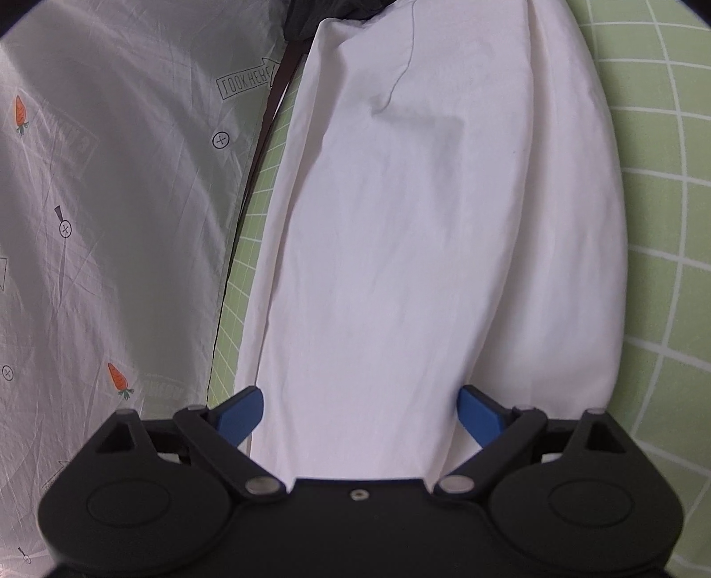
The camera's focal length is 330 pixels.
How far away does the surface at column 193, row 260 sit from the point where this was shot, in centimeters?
about 49.6 centimeters
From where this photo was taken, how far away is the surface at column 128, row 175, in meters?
about 0.386 meters
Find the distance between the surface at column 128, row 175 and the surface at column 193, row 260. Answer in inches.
about 7.3 inches
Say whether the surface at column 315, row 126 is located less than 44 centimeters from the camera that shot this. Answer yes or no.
yes
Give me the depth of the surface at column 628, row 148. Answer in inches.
about 4.3 inches
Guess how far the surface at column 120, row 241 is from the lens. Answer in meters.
about 0.407 meters
